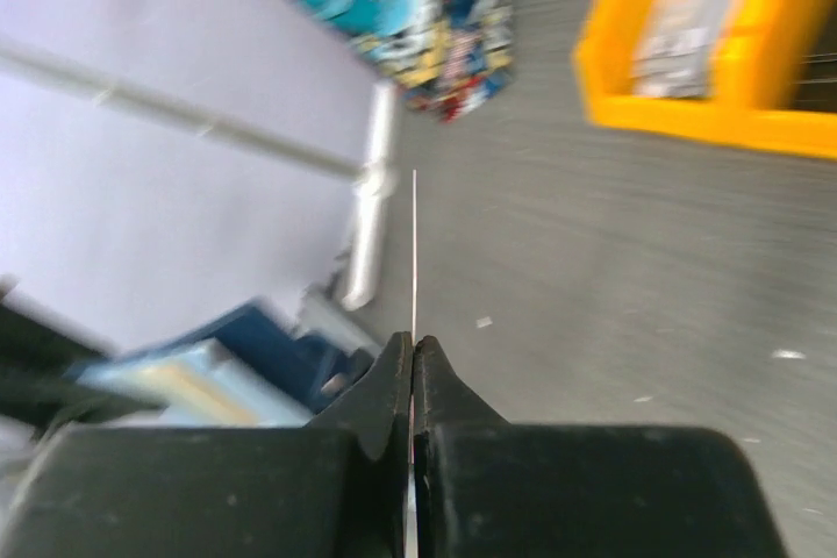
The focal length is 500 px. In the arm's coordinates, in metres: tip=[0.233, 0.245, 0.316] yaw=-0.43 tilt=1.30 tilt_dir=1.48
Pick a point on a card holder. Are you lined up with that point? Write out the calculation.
Card holder: at (197, 372)
Where the gripper would land if lowered straight down: (760, 389)
Gap right in the picture: about -0.181 m
Gap up in the picture: about 0.005 m
Picture right, in the arm's axes = (cos(yaw), sin(yaw)) = (cos(-0.43), sin(-0.43)) = (0.909, -0.417)
Picture up, in the arm's axes = (-sin(yaw), cos(yaw)) = (0.417, 0.909)
Move = gap right * picture right + gap up * picture up = -0.181 * (0.909, -0.417) + 0.005 * (0.417, 0.909) = (-0.162, 0.080) m
Goal = tip + move = (0.233, 0.245) + (-0.162, 0.080) = (0.071, 0.325) m
Length of the move = sqrt((-0.162)^2 + 0.080^2) = 0.181 m
Lined up (within 0.02 m)? 0.181 >= 0.02, so no
